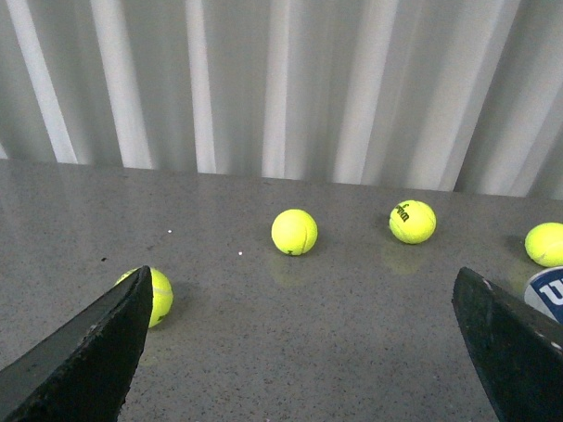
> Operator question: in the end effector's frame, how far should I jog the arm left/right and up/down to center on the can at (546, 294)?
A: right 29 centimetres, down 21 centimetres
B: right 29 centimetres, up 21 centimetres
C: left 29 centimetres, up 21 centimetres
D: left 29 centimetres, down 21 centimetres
A
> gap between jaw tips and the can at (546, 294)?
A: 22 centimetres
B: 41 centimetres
B
